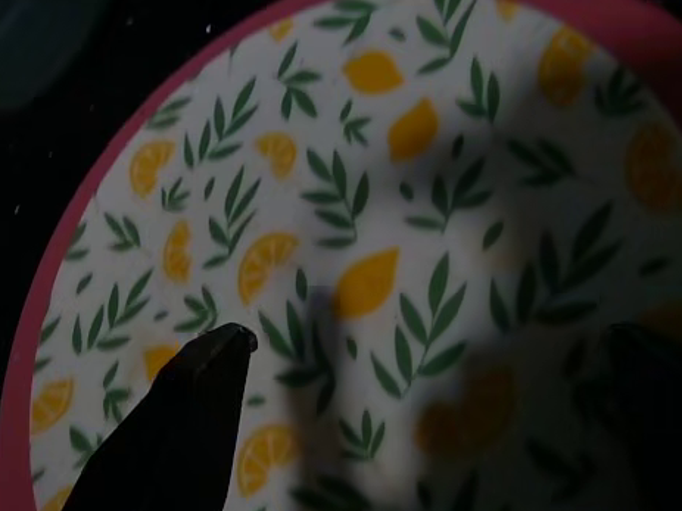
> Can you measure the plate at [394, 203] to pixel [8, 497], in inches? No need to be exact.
They're about 5 inches apart.
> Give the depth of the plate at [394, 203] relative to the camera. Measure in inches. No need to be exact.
It's roughly 6 inches from the lens.
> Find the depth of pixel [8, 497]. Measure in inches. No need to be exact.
Its depth is about 6 inches.
